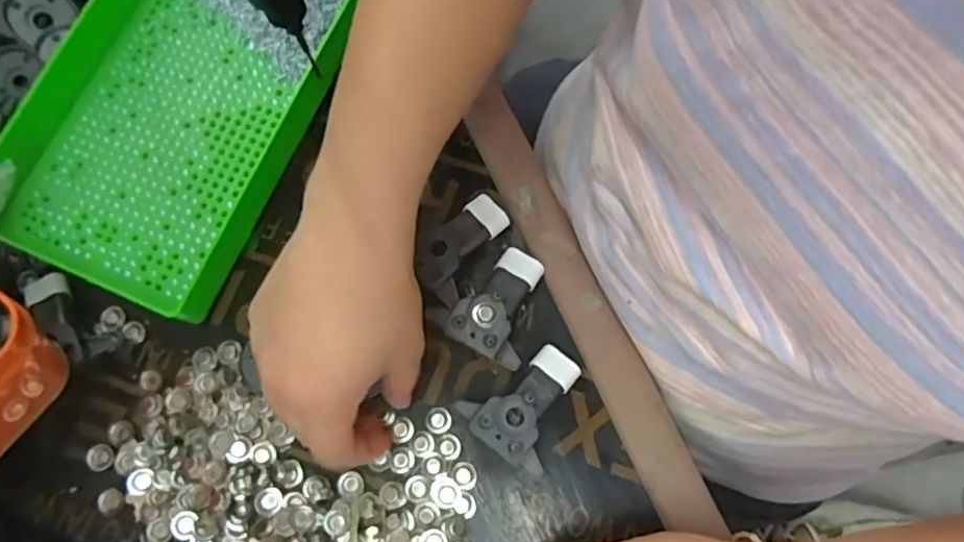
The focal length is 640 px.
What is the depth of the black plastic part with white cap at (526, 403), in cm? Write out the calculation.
Edge pixels: (475, 437), (579, 366)
True span ~ 6.9 cm
Span in pixels = sqrt((579 - 475)**2 + (437 - 366)**2) = 126 px
Distance = focal length * true span / span in pixels = 640 * 6.9 / 126 = 35.0 cm
